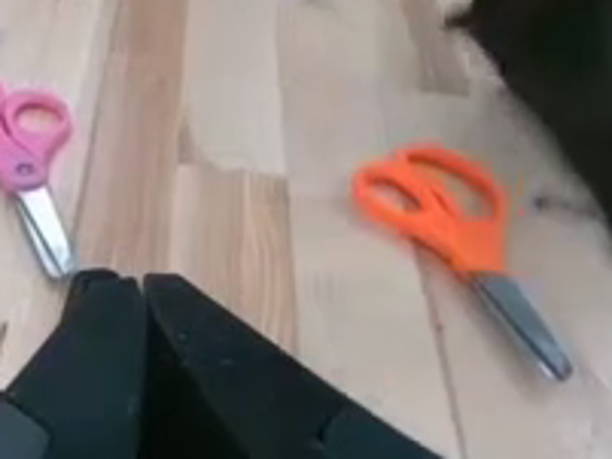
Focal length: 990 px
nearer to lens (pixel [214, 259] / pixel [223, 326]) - pixel [223, 326]
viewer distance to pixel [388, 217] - 383 millimeters
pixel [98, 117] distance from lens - 405 millimeters
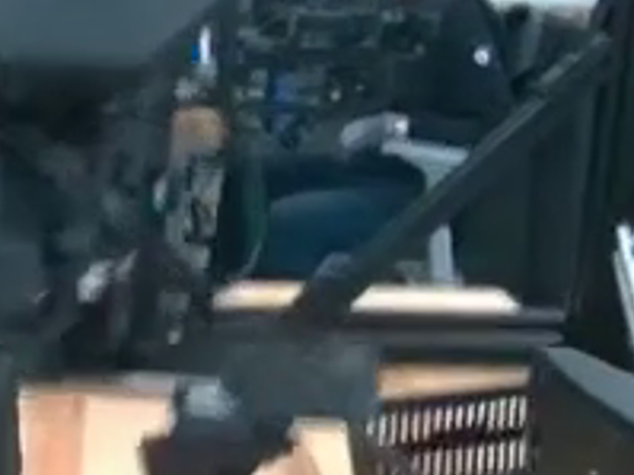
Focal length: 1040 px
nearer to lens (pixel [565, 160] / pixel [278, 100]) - pixel [565, 160]
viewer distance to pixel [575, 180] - 778 millimeters
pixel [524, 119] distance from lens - 720 millimeters
